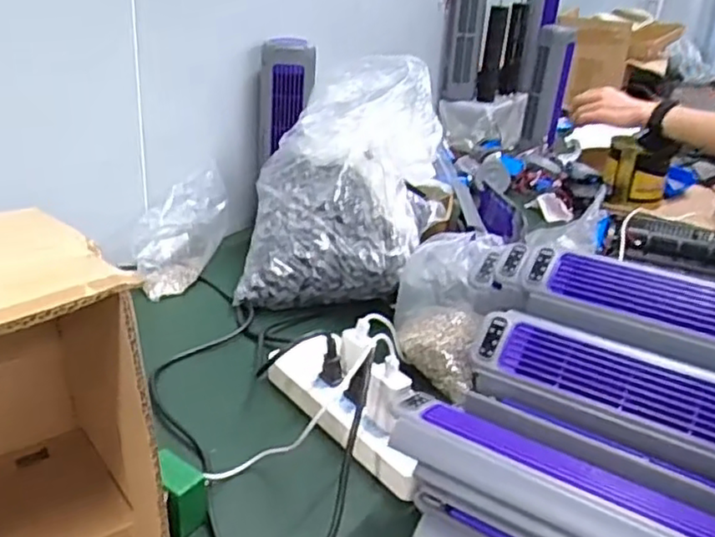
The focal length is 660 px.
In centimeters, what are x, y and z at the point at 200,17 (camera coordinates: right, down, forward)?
(-36.8, -58.6, 153.1)

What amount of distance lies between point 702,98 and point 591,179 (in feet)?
4.136

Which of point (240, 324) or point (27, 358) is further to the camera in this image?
point (240, 324)

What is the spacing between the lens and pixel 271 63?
1.045 metres

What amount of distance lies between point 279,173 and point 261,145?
6.26 inches

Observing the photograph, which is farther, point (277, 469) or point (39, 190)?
point (39, 190)

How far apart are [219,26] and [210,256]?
0.792 metres

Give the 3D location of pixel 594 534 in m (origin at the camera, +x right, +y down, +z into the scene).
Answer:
(0.163, 0.184, 0.472)

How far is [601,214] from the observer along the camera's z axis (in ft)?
3.689

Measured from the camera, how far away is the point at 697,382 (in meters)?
0.536

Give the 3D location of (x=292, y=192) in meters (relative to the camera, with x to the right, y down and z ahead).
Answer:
(-0.090, -0.105, 0.919)

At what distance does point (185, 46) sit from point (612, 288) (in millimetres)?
1183

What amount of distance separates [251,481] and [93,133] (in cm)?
57.2

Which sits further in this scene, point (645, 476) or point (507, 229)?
point (507, 229)

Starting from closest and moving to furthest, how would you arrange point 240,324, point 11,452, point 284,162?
1. point 11,452
2. point 240,324
3. point 284,162

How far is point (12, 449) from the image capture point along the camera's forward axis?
1.985 feet

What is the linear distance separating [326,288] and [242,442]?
28.4 cm

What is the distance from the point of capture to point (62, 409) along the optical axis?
24.47 inches

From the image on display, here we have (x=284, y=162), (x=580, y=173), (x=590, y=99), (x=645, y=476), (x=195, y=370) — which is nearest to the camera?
(x=645, y=476)

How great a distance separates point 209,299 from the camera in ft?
2.990

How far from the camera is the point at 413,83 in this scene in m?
0.827

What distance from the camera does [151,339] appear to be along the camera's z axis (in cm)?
81.9

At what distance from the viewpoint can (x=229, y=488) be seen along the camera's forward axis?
0.593 metres
